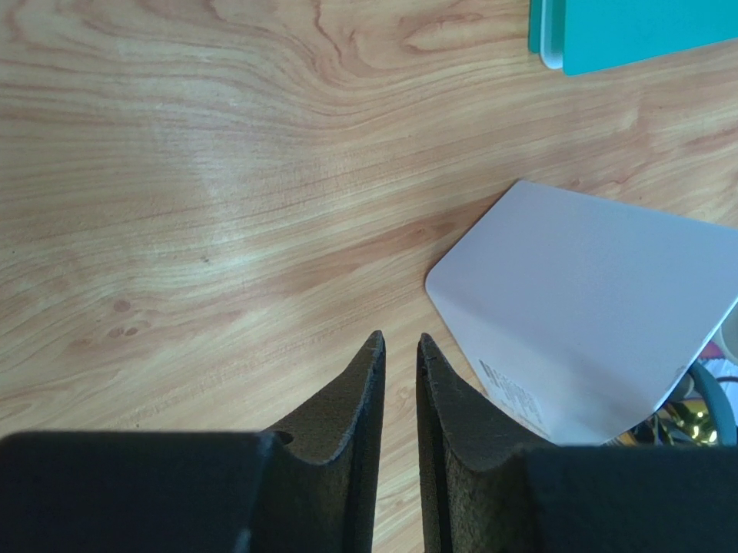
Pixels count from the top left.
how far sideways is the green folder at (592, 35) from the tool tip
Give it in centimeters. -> right by 9.8 cm
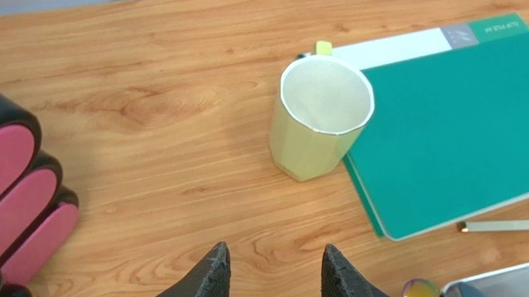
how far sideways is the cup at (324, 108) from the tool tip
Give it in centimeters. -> right by 4.5 cm
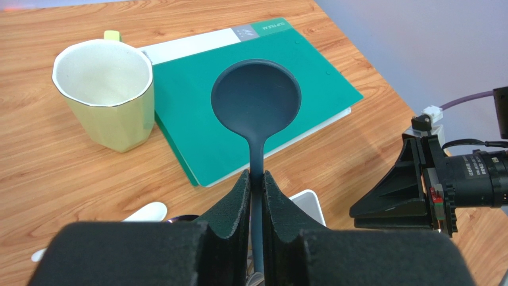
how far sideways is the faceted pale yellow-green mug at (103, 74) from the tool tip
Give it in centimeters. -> left by 16.9 cm
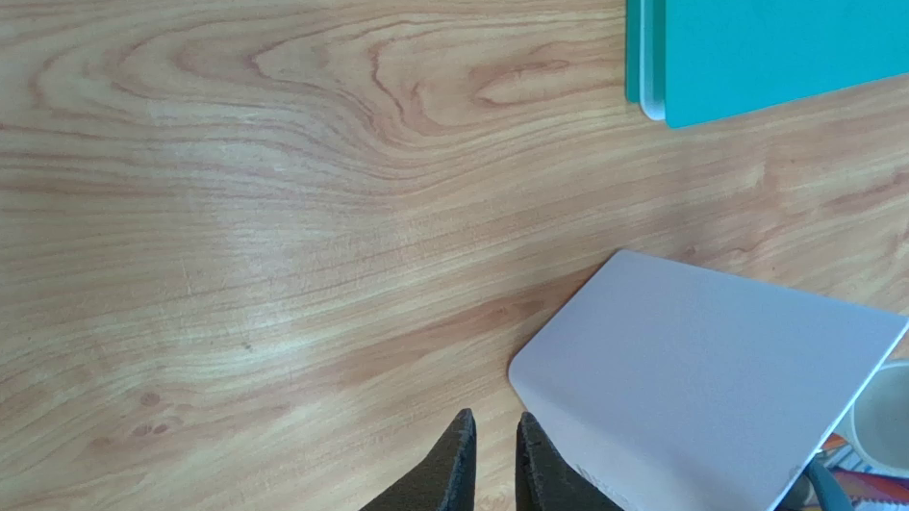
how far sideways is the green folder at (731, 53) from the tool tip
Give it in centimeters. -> right by 10.6 cm
